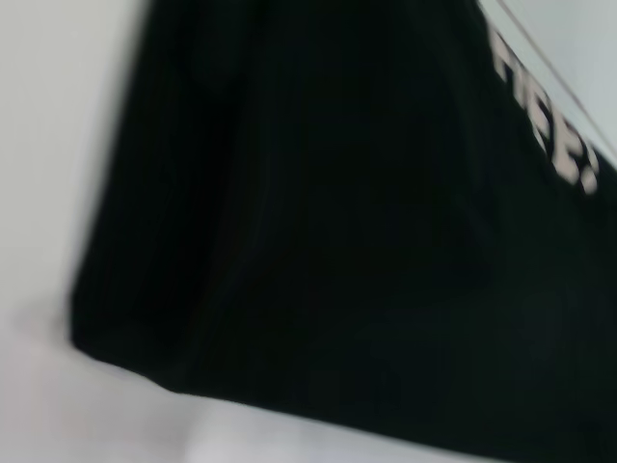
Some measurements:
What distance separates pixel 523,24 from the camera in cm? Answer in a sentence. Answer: From the viewpoint of this photo, pixel 523,24 is 42.7 centimetres away.
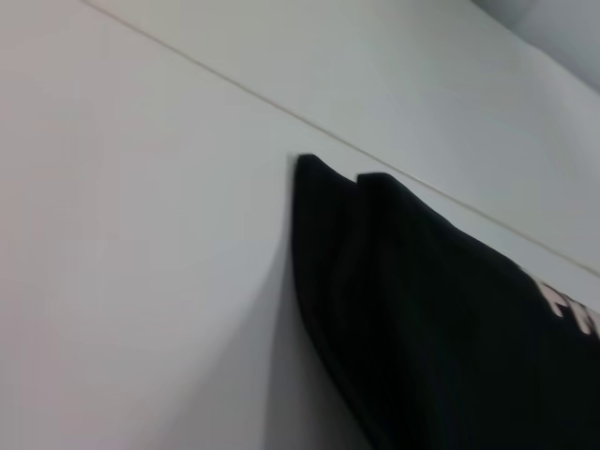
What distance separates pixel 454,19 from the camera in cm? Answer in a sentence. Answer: From the viewpoint of this photo, pixel 454,19 is 77.3 centimetres away.
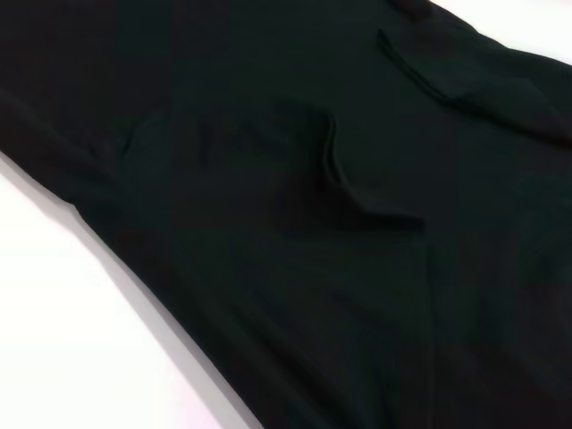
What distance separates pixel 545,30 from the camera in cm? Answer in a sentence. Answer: From the viewpoint of this photo, pixel 545,30 is 56.9 centimetres away.
